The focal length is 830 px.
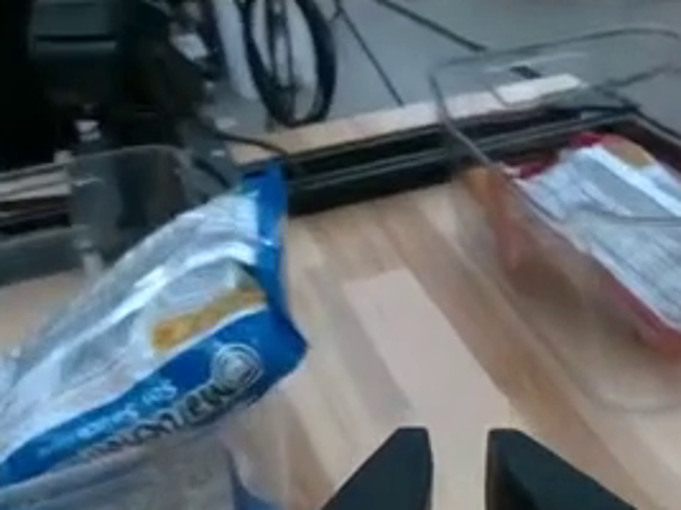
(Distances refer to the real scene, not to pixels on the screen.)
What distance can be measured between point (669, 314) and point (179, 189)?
30.8 centimetres

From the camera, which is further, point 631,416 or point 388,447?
point 631,416

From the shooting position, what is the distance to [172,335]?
258 mm

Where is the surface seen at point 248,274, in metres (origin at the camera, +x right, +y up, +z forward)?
(-0.029, -0.007, 0.267)

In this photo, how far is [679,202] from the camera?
0.437m

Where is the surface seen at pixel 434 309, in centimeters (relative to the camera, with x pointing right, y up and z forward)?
(5.6, -3.3, 48.2)

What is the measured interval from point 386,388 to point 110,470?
205mm

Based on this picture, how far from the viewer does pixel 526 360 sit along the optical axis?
42.8 cm

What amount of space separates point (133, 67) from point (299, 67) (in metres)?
0.899

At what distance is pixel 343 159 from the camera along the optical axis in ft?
2.143

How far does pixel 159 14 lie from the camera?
0.544 metres

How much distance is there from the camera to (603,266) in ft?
1.357

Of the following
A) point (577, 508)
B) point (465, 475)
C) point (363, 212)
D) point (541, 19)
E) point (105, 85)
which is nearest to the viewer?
point (577, 508)

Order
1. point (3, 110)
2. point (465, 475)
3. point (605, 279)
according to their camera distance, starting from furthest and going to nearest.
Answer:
point (3, 110) > point (605, 279) > point (465, 475)

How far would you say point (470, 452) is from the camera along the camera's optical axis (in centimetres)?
37.3

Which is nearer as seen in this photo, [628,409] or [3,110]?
[628,409]

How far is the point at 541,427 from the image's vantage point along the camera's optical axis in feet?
1.254

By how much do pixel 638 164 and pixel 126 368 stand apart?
1.065 feet

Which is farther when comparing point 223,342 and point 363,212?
point 363,212

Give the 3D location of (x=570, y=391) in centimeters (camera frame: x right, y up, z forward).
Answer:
(11.5, -6.8, 40.3)

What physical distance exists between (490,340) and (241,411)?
0.225m

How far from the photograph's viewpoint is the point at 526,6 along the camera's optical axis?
4.643 meters

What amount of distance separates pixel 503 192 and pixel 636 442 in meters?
0.160
